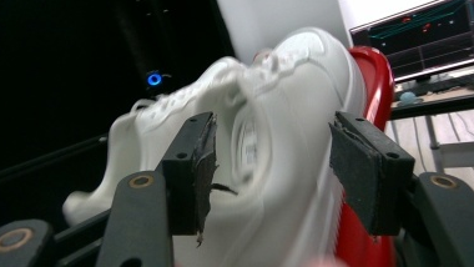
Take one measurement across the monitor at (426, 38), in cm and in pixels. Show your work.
True span ≈ 35.5 cm
Opposite edges: (416, 7), (438, 72)
Apparent span = sqrt((438 - 416)^2 + (72 - 7)^2) = 69 px
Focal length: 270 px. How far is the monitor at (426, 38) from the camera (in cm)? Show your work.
Depth = focal length * true span / apparent span = 270 * 35.5 / 69 = 138.9 cm
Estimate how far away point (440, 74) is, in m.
1.410
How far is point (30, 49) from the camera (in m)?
1.072
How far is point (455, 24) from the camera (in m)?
1.327
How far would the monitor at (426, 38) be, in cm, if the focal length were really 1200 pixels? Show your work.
Depth = focal length * true span / apparent span = 1200 * 35.5 / 69 = 617.4 cm
